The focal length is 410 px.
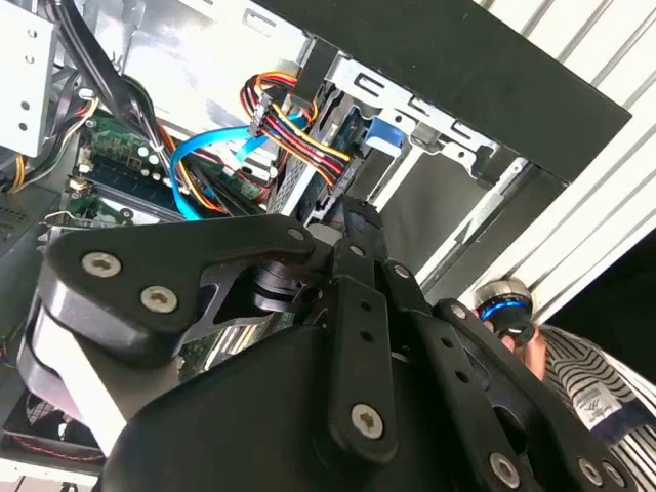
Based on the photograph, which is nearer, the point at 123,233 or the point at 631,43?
the point at 123,233

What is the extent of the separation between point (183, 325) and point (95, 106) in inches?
11.54

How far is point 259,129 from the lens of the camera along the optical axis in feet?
0.625

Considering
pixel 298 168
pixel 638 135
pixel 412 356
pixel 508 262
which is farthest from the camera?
pixel 508 262

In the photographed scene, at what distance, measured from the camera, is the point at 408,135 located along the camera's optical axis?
186mm

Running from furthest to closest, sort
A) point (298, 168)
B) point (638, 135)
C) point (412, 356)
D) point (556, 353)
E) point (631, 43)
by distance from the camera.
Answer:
point (556, 353)
point (638, 135)
point (631, 43)
point (298, 168)
point (412, 356)

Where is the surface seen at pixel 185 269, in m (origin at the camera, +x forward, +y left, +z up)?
(0.081, 0.028, -0.005)

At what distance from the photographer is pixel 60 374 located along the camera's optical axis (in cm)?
7.0

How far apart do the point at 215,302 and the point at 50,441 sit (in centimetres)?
34.1

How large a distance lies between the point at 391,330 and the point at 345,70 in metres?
0.102

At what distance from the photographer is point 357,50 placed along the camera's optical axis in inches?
5.79

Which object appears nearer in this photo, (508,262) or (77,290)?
(77,290)

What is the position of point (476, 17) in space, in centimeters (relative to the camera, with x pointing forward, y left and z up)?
(14.3, -5.3, 8.0)

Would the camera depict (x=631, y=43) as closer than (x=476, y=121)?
No

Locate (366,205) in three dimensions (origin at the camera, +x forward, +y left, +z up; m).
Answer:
(0.156, -0.015, 0.015)

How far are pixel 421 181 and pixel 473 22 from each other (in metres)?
0.168

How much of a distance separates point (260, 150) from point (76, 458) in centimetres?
30.3

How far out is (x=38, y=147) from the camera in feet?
0.581

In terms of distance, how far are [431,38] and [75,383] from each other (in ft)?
0.487

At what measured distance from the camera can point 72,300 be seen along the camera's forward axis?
0.065 meters

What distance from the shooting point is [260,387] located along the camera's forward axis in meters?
0.068

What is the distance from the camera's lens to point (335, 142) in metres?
0.200

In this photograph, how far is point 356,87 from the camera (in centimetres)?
16.0
